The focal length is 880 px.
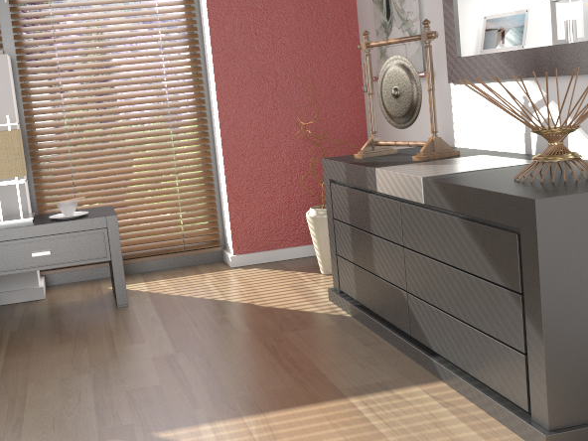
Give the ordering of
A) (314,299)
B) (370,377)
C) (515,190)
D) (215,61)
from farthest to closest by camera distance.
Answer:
1. (215,61)
2. (314,299)
3. (370,377)
4. (515,190)

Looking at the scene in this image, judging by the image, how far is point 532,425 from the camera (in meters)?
2.15

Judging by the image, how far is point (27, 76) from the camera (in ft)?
14.6

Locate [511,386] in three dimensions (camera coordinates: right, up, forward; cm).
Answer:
(55, -42, 227)

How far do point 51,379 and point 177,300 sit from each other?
1.06 metres

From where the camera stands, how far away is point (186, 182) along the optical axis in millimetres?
4718

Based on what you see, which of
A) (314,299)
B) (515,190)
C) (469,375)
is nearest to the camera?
(515,190)

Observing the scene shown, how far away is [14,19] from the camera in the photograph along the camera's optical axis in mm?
4412

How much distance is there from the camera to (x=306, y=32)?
460cm

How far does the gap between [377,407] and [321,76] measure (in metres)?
2.51

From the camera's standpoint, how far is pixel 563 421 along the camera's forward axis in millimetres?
2119

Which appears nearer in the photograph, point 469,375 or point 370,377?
point 469,375

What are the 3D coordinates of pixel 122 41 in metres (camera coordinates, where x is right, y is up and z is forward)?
(-0.89, 0.93, 4.54)

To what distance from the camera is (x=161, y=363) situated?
10.1ft

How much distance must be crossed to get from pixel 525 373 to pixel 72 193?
304 cm

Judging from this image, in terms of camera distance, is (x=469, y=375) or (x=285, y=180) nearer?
(x=469, y=375)

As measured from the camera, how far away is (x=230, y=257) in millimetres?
4621

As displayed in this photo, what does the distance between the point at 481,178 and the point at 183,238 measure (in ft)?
8.33

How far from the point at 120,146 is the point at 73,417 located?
220cm

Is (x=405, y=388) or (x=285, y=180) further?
(x=285, y=180)

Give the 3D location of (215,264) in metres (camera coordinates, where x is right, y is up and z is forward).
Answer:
(-0.43, -0.24, 4.76)

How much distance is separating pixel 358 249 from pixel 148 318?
3.27 feet

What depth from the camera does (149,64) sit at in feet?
15.2
